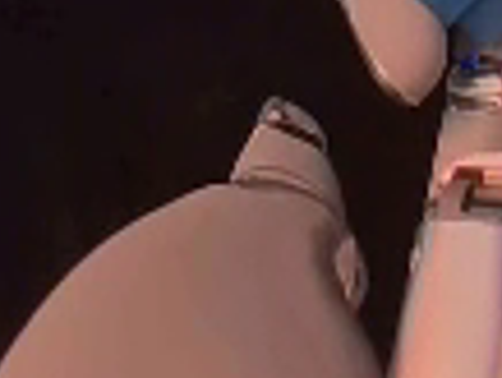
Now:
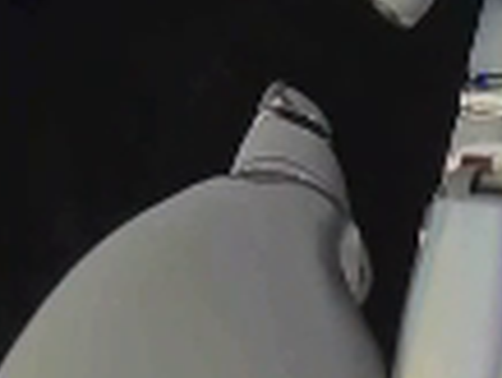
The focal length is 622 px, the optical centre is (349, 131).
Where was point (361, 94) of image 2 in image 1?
[360, 120]
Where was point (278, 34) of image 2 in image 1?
[279, 60]
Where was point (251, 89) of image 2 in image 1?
[249, 106]
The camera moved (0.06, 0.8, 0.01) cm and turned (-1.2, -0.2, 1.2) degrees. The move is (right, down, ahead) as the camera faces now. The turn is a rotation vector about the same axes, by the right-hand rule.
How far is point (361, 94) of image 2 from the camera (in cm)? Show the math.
In image 1: (360, 120)
Lens distortion: too large to triangulate
Depth ≈ 72.7 cm
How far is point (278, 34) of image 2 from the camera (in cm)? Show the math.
In image 1: (279, 60)
Lens distortion: too large to triangulate
Depth ≈ 72.8 cm
